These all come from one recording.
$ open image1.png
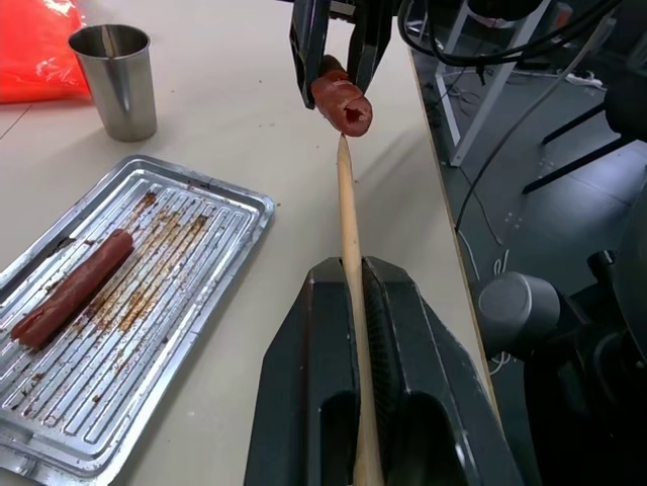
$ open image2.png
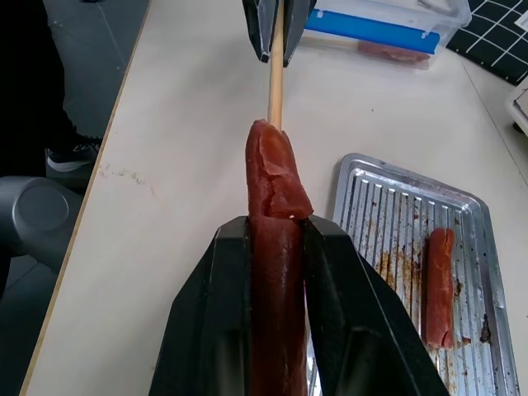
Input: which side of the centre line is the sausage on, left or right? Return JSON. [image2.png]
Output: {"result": "right"}
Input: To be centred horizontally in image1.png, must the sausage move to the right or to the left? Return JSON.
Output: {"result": "right"}
